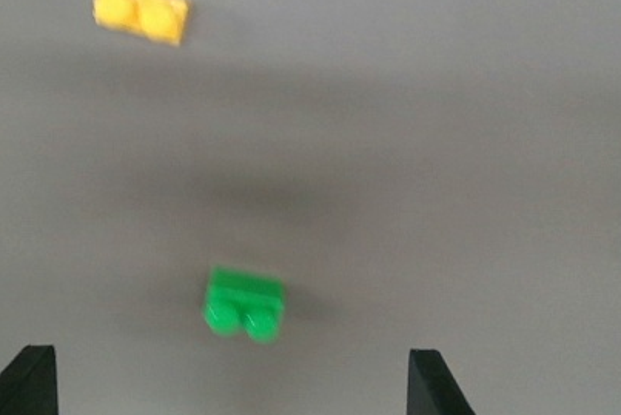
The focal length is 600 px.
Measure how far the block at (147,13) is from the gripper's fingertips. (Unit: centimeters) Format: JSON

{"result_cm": 31.2}

